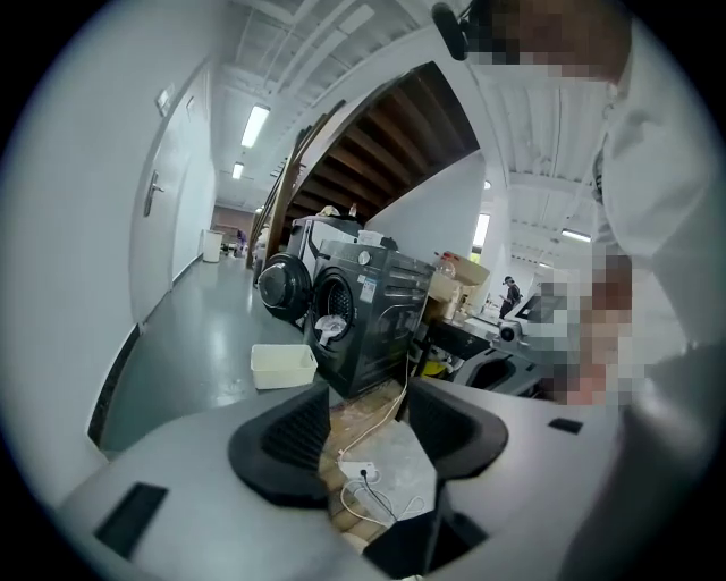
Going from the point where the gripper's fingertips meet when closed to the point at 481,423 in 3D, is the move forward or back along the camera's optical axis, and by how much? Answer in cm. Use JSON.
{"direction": "back", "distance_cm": 6.8}

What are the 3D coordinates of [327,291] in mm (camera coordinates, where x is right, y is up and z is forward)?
(-242, 7, 1097)

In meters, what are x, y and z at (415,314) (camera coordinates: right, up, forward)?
(0.330, -0.147, 1.070)

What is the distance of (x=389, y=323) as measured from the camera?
893mm

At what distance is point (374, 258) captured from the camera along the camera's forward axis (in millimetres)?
741

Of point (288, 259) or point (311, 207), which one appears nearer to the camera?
point (288, 259)

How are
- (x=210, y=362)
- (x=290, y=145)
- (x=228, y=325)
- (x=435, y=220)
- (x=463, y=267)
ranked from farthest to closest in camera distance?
(x=290, y=145) > (x=435, y=220) > (x=463, y=267) > (x=228, y=325) > (x=210, y=362)

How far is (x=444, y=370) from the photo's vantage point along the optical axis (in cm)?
123.4

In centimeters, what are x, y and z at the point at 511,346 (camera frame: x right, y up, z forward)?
(17.8, -6.7, 16.6)

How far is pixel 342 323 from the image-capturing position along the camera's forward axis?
0.98 meters

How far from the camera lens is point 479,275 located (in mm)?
1537

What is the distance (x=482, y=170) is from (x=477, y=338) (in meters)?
2.03

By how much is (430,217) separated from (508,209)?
1.36 m

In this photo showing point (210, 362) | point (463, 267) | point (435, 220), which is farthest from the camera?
point (435, 220)

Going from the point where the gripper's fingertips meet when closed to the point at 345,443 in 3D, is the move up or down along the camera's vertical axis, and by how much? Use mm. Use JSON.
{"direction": "down", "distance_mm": 753}

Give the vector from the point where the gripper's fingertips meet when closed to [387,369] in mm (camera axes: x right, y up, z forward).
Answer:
(140, -449, 940)

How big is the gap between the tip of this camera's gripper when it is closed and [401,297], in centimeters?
79.9

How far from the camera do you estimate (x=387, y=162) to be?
1707 mm

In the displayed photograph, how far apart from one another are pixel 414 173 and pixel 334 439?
277.2cm

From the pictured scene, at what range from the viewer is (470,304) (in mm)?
1280

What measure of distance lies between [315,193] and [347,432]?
7.883ft

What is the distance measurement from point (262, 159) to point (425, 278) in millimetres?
4350

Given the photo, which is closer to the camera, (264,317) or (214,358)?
(214,358)

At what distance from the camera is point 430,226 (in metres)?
2.02

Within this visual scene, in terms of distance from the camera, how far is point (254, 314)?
5.324 ft

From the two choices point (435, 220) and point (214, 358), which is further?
point (435, 220)

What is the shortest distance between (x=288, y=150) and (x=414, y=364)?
408.4 cm
